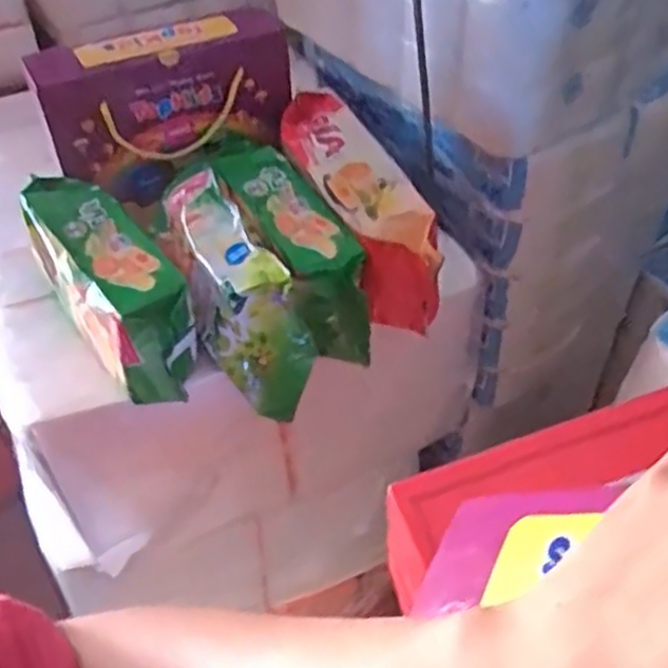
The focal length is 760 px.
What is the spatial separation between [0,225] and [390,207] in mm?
458

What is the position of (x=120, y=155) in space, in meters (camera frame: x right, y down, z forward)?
(-0.213, -0.179, 0.774)

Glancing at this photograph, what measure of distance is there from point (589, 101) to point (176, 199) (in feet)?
1.540

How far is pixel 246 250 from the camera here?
690 mm

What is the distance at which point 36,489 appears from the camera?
981 millimetres

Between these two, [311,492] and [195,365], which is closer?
[195,365]

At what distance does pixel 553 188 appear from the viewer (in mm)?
881

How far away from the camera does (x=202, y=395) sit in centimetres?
74.7

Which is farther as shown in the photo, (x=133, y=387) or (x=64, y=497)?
(x=64, y=497)

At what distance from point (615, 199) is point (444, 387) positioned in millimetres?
343

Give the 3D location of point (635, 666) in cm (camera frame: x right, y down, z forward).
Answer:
(6.8, 7.4, 17.1)

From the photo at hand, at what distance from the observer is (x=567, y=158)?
2.829ft

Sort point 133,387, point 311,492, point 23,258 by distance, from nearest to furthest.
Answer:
point 133,387 → point 23,258 → point 311,492

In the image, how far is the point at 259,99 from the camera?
0.807 meters

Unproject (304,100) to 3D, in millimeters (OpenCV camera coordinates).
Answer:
(-32, -253, 820)

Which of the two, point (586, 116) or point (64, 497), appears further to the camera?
point (586, 116)

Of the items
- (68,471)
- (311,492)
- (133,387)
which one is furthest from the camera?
(311,492)

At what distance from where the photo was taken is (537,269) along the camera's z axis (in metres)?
0.995

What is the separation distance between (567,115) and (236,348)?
447mm

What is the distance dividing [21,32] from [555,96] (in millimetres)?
725

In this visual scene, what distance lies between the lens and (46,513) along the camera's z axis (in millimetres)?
989

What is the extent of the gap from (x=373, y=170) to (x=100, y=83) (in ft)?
0.871

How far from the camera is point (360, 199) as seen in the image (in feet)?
2.325
